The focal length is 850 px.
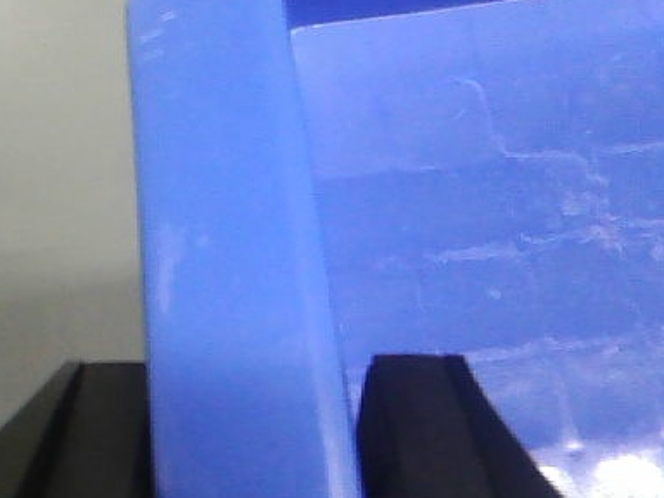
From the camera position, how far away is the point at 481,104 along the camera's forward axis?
0.977 ft

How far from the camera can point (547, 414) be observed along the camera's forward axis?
27.7cm

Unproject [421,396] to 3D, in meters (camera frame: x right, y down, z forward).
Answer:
(0.010, 0.017, 0.100)

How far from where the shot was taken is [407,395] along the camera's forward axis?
0.100 metres

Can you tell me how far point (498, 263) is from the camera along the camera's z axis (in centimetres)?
28.6

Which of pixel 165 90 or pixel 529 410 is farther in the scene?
pixel 529 410

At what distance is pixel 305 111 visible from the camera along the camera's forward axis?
0.965ft

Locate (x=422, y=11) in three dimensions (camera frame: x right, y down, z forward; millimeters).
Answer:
(32, -84, 301)

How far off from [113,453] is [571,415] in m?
0.211

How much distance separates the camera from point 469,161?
0.966ft

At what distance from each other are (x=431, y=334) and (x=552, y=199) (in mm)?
62

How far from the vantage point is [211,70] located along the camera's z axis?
0.107 meters

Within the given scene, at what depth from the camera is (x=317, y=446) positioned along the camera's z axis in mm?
91

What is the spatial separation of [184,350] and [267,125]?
1.19 inches

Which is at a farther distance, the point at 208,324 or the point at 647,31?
the point at 647,31

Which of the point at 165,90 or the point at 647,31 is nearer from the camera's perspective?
the point at 165,90

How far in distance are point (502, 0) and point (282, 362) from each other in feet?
0.792

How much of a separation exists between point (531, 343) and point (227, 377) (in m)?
0.202

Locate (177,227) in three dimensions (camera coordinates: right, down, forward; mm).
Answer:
(-18, -3, 100)

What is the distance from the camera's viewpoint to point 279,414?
9.3cm
